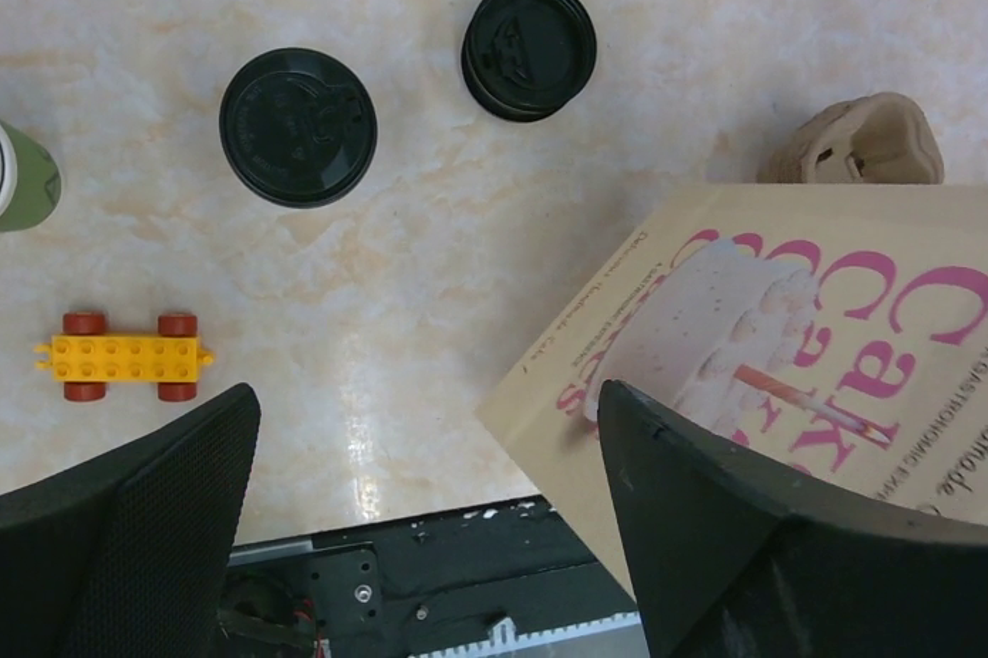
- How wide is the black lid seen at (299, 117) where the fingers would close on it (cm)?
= 8.6
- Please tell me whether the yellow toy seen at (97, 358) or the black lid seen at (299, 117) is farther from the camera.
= yellow toy
